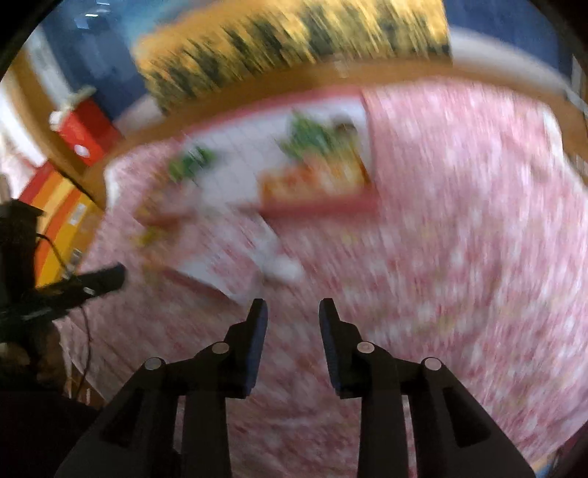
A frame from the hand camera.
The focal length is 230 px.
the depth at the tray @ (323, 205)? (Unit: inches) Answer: approx. 6.4 inches
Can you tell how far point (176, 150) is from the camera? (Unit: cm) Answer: approx. 30.2 centimeters
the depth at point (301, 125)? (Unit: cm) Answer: approx. 21.5 centimeters
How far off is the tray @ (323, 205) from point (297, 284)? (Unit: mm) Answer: approx. 60 millimeters
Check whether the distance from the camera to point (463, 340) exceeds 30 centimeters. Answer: nope
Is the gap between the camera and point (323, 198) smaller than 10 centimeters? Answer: nope
